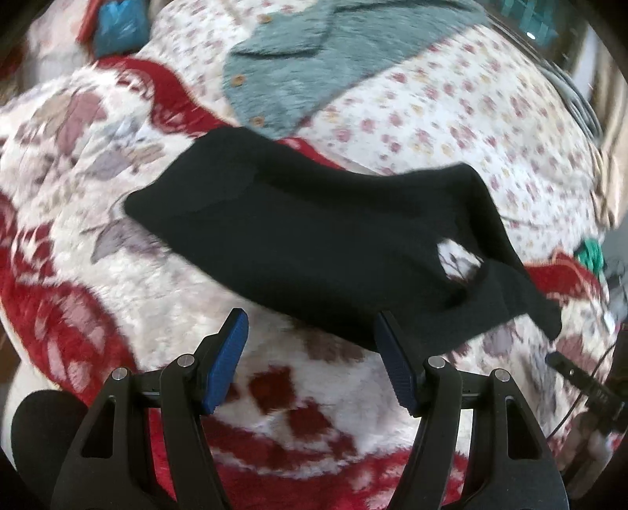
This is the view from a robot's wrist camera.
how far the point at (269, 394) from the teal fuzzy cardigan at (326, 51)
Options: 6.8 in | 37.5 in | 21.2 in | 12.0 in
21.2 in

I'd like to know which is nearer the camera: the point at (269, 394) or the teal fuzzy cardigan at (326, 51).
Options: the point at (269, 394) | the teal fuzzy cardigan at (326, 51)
the point at (269, 394)

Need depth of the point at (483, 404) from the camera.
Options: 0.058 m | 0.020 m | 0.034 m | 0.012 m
0.058 m

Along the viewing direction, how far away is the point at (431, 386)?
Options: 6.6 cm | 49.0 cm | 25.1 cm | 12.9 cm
6.6 cm

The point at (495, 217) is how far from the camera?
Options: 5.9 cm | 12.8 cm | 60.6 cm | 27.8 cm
27.8 cm

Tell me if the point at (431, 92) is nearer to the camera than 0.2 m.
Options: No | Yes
No

